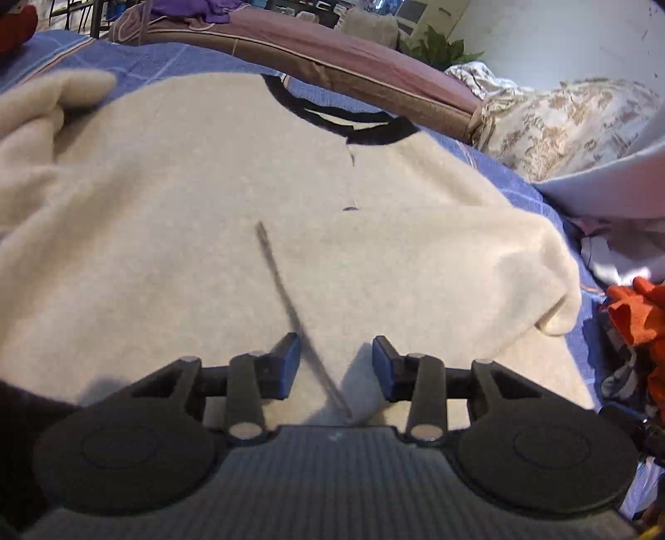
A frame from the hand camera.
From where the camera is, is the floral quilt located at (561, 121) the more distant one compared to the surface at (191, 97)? Yes
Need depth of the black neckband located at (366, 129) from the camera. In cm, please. About 33.5 cm from the camera.
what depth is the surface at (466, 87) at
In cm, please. 120.4 cm, roughly.
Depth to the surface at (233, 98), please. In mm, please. Maybe 266 mm.
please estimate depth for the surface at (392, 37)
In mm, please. Around 1715 mm.
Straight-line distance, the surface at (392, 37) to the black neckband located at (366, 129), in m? About 2.043 m apart.
